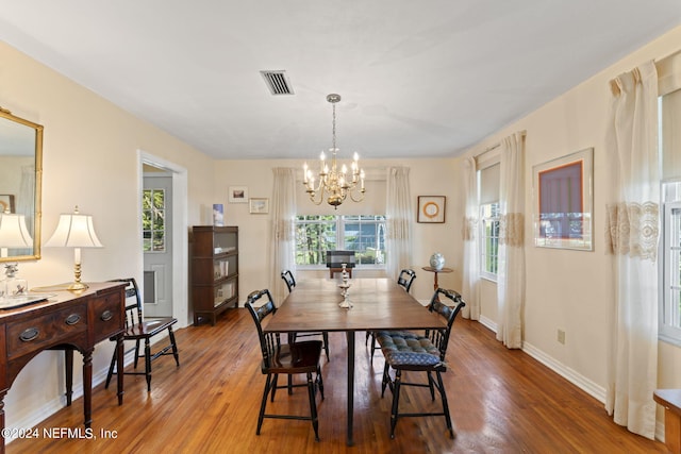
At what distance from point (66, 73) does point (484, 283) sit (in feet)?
16.6

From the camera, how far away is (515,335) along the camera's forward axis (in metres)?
3.41

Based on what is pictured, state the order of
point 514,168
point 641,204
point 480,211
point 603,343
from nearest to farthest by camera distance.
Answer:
point 641,204 → point 603,343 → point 514,168 → point 480,211

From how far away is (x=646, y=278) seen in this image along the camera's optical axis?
6.51ft

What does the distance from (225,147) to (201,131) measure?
2.47ft

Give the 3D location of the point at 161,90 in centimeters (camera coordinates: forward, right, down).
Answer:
(266, -155, -117)

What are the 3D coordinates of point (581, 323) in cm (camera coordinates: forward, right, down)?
(263, 205, 83)

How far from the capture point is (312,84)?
254cm

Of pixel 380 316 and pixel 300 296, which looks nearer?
pixel 380 316

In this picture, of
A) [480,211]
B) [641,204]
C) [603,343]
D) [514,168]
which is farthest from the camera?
[480,211]

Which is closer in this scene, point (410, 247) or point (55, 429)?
point (55, 429)

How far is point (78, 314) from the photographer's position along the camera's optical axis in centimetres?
195

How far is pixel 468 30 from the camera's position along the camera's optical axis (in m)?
1.85

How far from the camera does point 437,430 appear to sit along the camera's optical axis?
208 cm

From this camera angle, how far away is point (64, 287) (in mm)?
2182

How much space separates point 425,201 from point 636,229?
11.0ft

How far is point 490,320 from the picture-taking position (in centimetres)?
420

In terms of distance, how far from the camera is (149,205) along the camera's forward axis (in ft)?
14.8

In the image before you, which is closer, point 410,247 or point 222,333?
point 222,333

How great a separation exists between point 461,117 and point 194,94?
8.78ft

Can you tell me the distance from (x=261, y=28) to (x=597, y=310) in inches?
126

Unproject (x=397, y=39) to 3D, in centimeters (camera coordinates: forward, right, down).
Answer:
(194, 36, -118)

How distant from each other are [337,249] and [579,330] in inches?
140
